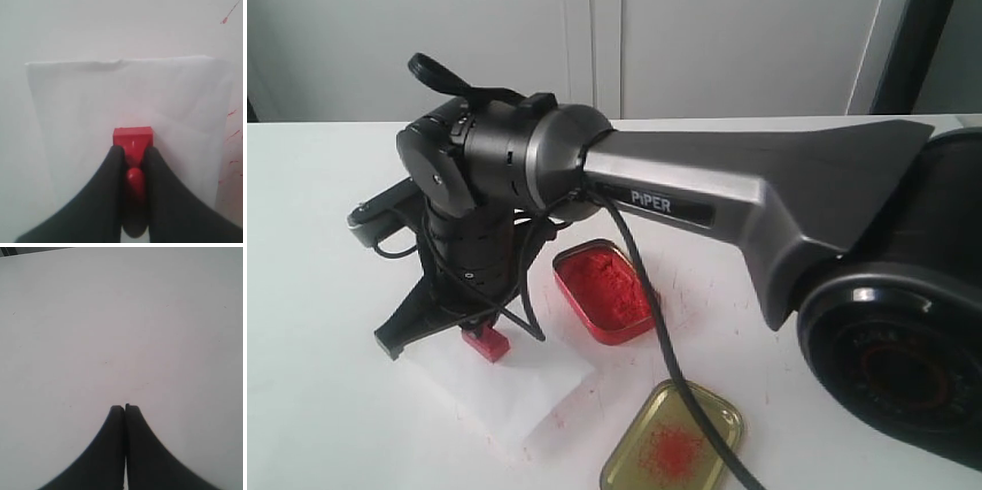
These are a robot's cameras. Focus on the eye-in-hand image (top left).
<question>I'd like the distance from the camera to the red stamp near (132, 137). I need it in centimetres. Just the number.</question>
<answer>11.7</answer>
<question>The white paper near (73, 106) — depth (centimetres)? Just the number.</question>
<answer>17.1</answer>
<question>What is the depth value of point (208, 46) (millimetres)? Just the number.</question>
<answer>167</answer>
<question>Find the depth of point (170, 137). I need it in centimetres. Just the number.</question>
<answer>17.6</answer>
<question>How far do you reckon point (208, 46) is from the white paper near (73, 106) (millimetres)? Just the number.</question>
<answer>100</answer>
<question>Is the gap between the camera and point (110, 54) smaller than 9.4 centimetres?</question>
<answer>Nope.</answer>
